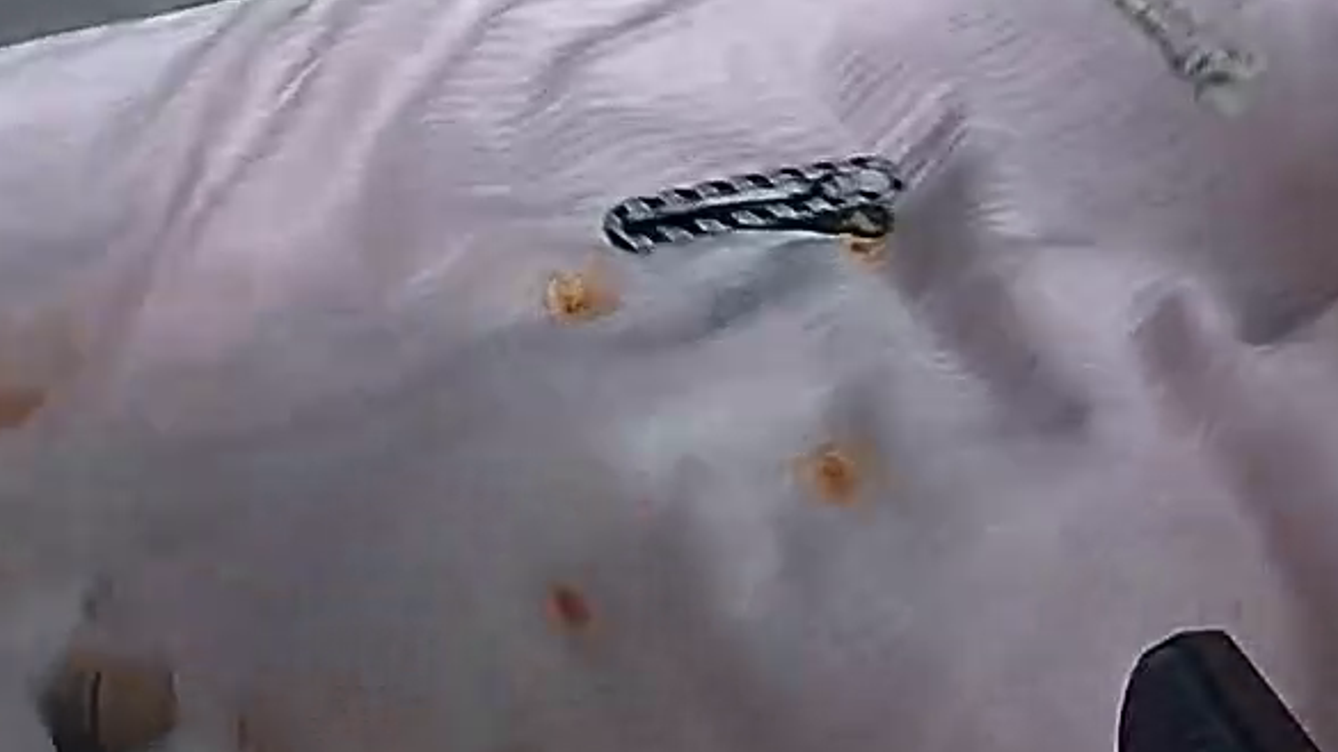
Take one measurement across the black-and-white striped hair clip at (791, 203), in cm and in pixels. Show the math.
True span ~ 5.5 cm
Edges: (606, 211), (896, 199)
Apparent span = sqrt((896 - 606)**2 + (211 - 199)**2) = 290 px
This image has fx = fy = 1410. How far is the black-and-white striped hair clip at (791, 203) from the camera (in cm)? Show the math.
Distance from the camera = focal length * true span / apparent span = 1410 * 5.5 / 290 = 26.7 cm
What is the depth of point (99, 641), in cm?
18.0
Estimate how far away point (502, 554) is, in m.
0.190
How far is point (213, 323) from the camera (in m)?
0.252
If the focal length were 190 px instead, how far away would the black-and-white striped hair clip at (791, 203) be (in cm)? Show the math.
Distance from the camera = focal length * true span / apparent span = 190 * 5.5 / 290 = 3.6 cm
